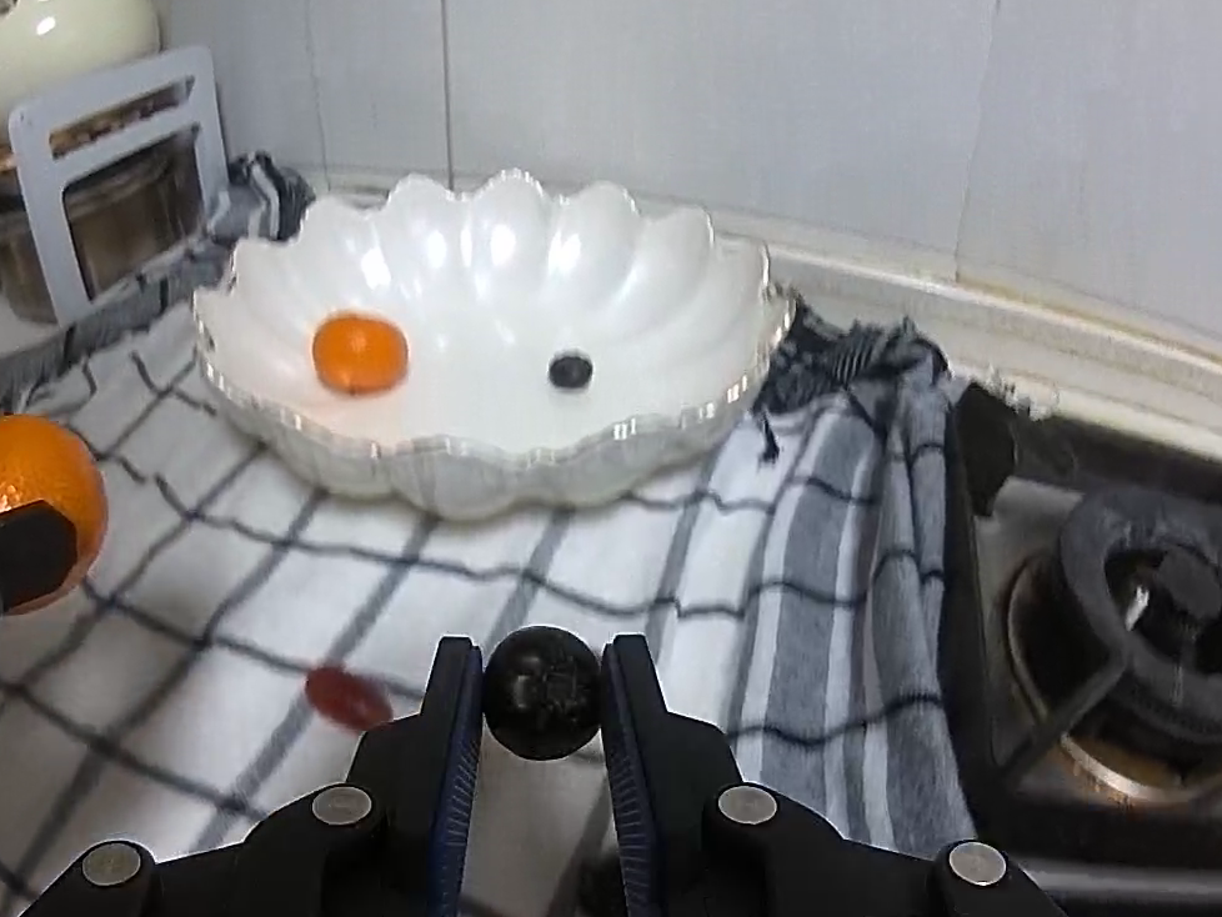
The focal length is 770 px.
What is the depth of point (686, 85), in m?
0.414
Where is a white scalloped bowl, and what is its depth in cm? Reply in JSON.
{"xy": [504, 276], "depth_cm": 45.4}
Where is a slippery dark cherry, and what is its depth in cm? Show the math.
Location: (539, 687)
Edges: (542, 627), (542, 760)
Apparent span = 760 - 627 = 133 px
True span: about 2.1 cm
Depth = focal length * true span / apparent span = 770 * 2.1 / 133 = 12.2 cm
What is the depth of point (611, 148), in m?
0.455
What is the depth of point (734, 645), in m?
0.264
